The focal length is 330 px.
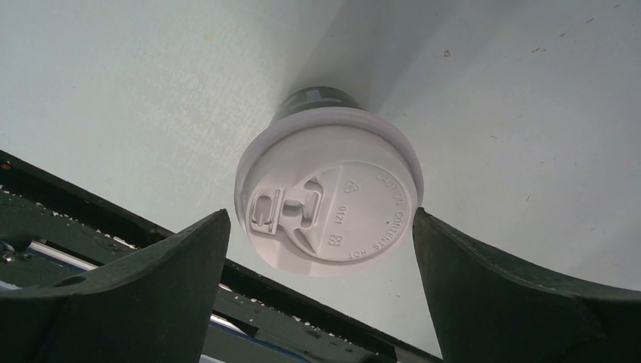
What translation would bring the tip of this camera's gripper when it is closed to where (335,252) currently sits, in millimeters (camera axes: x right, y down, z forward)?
(7, 16, 3)

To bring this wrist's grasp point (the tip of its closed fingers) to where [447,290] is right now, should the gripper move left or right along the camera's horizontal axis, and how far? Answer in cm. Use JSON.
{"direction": "right", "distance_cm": 4.4}

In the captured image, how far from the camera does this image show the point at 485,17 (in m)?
0.197

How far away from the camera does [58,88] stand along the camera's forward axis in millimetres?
221

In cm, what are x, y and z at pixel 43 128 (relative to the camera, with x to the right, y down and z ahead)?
(-20.6, -3.9, 23.7)

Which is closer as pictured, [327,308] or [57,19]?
[57,19]

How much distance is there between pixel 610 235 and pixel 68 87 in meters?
0.453

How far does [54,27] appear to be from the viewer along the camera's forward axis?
20.1 cm

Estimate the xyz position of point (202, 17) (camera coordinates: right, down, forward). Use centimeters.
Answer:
(-7.4, -10.0, 19.8)

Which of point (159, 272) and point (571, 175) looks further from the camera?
point (571, 175)

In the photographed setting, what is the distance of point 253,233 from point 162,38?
146 millimetres

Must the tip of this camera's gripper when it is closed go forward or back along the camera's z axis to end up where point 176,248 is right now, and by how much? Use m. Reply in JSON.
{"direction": "back", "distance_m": 0.051}

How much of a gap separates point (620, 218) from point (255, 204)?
0.321 meters

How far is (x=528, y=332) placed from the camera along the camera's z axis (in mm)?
67

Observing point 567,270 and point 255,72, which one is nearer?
point 255,72

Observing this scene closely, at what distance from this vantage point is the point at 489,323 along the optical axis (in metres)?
0.082

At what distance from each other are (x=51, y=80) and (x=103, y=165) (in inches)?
2.66

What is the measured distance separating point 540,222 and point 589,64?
5.28 inches

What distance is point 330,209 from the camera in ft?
0.466

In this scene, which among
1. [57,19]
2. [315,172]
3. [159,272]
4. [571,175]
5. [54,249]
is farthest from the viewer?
[54,249]

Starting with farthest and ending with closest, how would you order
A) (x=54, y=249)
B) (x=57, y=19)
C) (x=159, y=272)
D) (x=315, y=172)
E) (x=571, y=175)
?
(x=54, y=249), (x=571, y=175), (x=57, y=19), (x=315, y=172), (x=159, y=272)

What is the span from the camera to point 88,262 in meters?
0.309

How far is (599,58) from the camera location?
8.28 inches

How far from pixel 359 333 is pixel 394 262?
12.5 centimetres

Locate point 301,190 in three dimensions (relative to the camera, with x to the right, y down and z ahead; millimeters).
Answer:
(-9, 4, 137)

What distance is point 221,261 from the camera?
0.140 meters

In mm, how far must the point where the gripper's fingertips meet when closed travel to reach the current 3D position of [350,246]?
20
